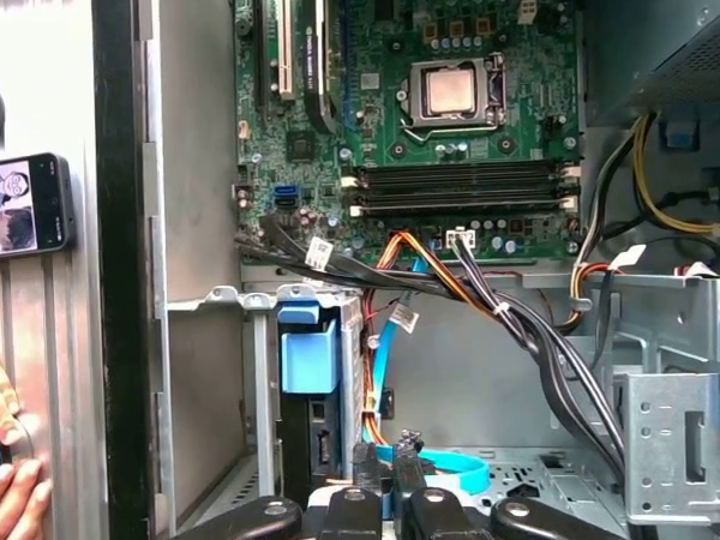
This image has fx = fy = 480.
Q1. Depth comparison between the phone @ (21, 205) and the surface at (634, 45): which is farther?
A1. The phone @ (21, 205).

Q2. Does the surface at (13, 247) or the surface at (591, 271) sit farther from the camera?
A2. The surface at (13, 247).

Q3. Depth of the surface at (694, 508) from the viewer? Round it.
A3. About 19 cm.

Q4. what's the real distance the phone @ (21, 205) to the surface at (469, 319)
Round it.
A4. About 37 cm.

Q5. What is the distance between the surface at (191, 120) and the surface at (505, 199), measured point to point? Round it.
A5. About 21 cm.

Q6. What distance separates the surface at (469, 319) from the camera? Round it.
A6. About 36 cm.

Q7. Distance, the surface at (694, 508) to the surface at (13, 247)? Round it.
A7. About 47 cm.

